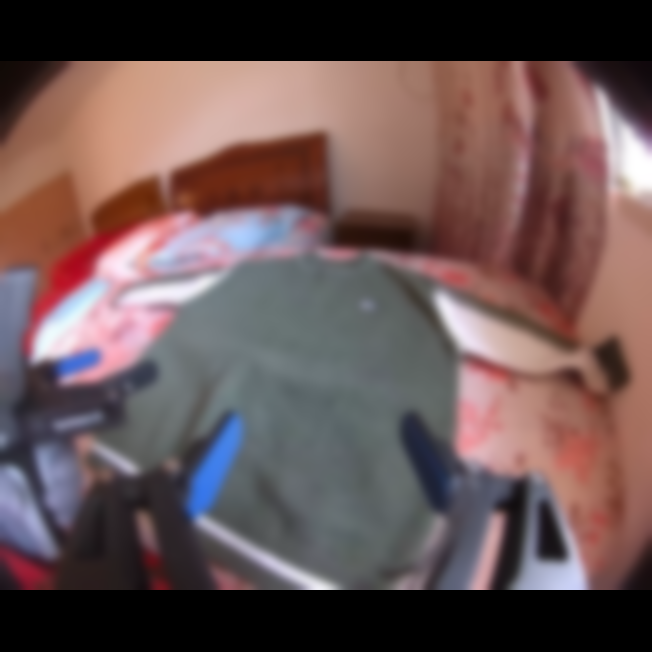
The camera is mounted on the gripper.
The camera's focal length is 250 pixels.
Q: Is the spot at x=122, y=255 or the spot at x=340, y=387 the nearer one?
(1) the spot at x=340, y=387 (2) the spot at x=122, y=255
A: (1) the spot at x=340, y=387
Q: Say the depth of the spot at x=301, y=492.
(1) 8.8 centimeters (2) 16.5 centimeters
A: (2) 16.5 centimeters
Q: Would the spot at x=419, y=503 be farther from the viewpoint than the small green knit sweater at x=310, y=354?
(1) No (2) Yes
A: (1) No
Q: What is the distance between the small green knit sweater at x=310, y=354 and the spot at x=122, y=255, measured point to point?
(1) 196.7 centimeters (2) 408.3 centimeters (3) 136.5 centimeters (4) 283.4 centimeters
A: (3) 136.5 centimeters
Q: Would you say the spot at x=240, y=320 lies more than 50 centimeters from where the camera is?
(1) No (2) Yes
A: (1) No
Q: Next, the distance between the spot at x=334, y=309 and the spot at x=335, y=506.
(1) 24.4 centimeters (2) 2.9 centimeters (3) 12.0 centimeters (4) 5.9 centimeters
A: (1) 24.4 centimeters
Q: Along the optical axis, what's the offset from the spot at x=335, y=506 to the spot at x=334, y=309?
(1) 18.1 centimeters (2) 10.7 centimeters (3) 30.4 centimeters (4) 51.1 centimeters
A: (1) 18.1 centimeters
